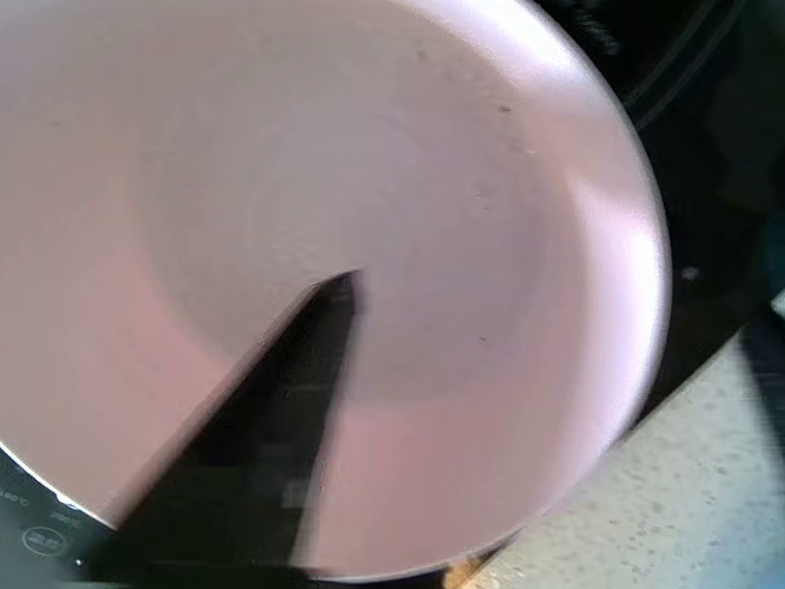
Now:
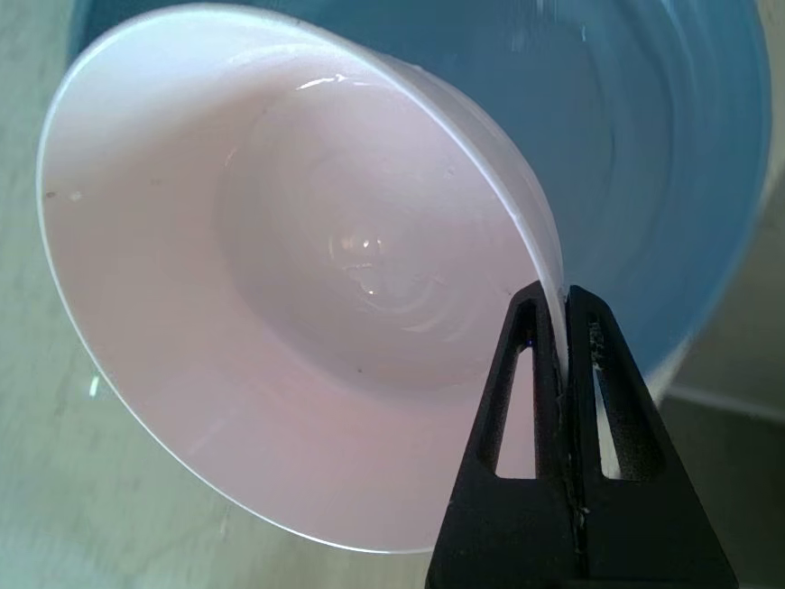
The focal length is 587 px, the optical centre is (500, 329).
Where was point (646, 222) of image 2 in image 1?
out of view
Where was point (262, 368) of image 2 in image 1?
out of view
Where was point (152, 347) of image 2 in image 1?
out of view
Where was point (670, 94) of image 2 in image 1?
out of view
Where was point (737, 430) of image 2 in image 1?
out of view
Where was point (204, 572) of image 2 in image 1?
out of view
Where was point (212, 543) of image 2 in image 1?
out of view
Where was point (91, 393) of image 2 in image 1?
out of view
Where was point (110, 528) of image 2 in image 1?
out of view
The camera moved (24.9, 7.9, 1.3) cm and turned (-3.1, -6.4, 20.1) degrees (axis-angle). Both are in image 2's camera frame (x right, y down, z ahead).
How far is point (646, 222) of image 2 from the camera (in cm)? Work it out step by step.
In image 1: out of view, so can't triangulate
Depth ≈ 22.2 cm
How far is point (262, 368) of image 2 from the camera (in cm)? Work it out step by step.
In image 1: out of view, so can't triangulate
Depth ≈ 19.0 cm
